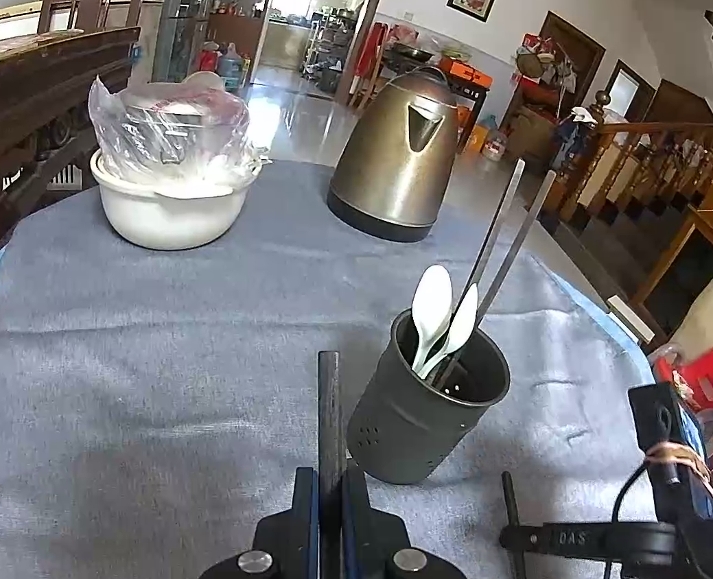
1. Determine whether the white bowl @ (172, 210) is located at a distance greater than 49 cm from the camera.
no
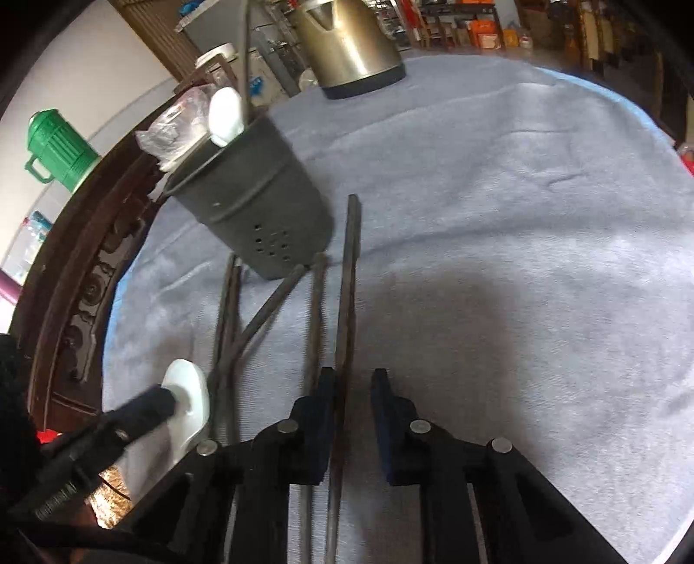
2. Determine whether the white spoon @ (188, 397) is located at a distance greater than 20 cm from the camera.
no
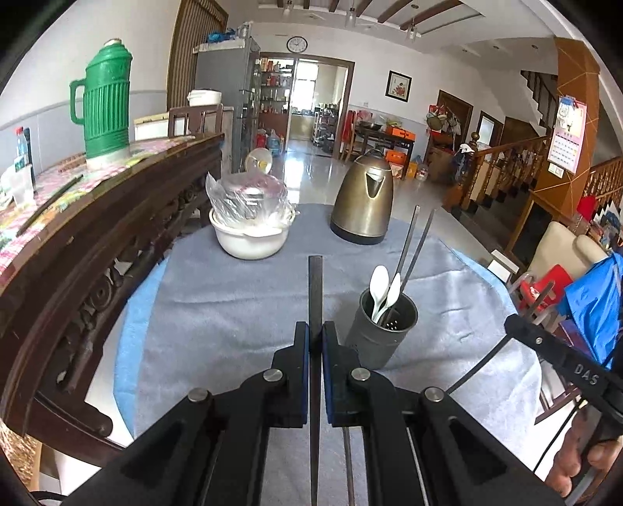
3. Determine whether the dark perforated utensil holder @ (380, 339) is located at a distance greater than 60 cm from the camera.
no
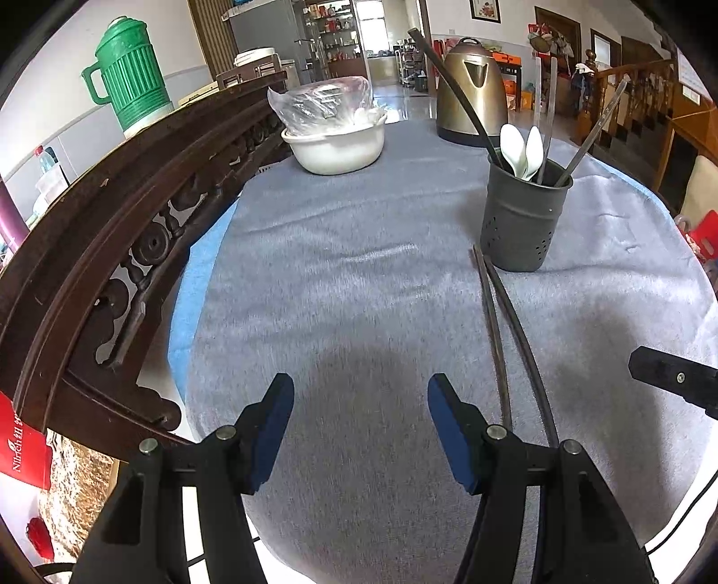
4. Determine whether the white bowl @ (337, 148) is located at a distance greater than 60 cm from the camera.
no
